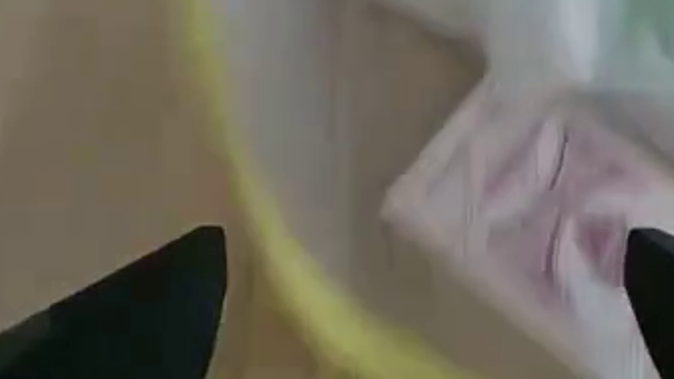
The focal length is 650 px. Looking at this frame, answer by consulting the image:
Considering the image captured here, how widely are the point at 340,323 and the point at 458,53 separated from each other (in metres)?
0.099

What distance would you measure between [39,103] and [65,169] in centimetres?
2.1

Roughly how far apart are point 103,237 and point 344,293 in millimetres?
67

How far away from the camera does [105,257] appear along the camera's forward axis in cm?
17.8

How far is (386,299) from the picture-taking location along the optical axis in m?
0.188

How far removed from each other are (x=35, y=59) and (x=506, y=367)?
6.37 inches

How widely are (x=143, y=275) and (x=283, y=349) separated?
99 millimetres

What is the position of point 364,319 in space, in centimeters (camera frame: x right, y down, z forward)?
(0.8, 3.6, 18.4)

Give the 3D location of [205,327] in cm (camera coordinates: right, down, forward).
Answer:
(-1.9, 2.0, 9.9)

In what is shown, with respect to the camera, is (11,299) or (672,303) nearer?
(672,303)

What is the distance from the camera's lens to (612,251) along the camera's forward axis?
0.581ft

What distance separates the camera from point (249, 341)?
178 millimetres

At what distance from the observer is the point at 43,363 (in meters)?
0.065

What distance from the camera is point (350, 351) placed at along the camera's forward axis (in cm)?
18.1

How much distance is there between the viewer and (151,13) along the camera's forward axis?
202mm

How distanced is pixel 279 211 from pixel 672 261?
11.9 cm

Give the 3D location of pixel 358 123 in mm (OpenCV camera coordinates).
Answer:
(7, -21, 203)

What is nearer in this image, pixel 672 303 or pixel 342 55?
pixel 672 303

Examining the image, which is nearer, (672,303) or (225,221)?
(672,303)

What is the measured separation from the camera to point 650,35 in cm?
18.5

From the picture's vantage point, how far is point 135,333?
3.01 inches
